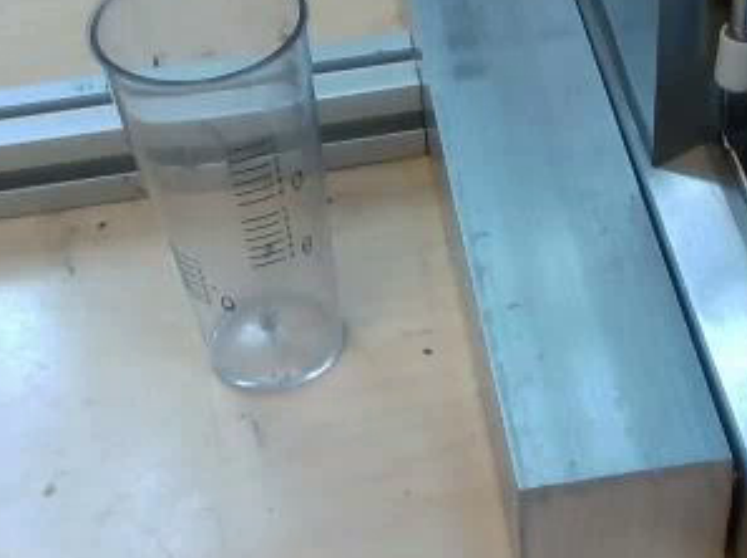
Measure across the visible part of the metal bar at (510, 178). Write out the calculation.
True span ≈ 5.2 cm
Edges: (445, 192), (627, 155)
Span in the image = √((627 - 445)² + (192 - 155)²) = 186 px
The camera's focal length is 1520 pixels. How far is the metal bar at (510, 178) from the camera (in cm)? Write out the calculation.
Distance from the camera = focal length · true span / span in the image = 1520 · 5.2 / 186 = 42.5 cm
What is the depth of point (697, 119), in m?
0.407
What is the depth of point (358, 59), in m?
0.492
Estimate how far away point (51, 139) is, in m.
0.476
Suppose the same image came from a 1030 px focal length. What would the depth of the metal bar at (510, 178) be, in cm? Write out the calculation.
Distance from the camera = focal length · true span / span in the image = 1030 · 5.2 / 186 = 28.8 cm
